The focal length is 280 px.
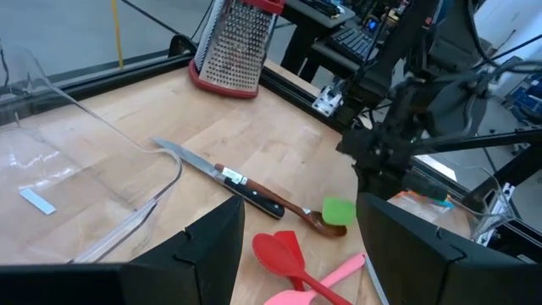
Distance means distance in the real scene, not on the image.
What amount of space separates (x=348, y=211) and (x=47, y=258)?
14.80 inches

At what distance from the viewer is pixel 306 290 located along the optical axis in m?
0.327

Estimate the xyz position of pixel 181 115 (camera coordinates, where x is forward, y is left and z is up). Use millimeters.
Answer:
(481, 161, 70)

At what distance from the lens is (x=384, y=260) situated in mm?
84

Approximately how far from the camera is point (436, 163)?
71.7 cm

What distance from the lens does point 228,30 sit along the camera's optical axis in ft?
1.665

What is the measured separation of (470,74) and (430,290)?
1.064ft

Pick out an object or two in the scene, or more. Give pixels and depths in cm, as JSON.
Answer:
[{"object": "brown spoon", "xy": [309, 218], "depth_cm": 40.8}]

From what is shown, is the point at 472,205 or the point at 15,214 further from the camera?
the point at 472,205

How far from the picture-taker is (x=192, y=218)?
343 millimetres

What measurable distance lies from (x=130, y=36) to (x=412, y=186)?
107.83 inches

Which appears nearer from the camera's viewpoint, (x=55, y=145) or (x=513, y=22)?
(x=55, y=145)

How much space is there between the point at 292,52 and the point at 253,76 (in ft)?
1.582

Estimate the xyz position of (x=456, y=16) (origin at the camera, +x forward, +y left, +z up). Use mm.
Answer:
(360, -244, 184)

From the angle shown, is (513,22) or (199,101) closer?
(199,101)

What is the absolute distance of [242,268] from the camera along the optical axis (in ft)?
1.053

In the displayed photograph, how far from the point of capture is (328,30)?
0.920m

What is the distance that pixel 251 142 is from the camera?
19.78 inches
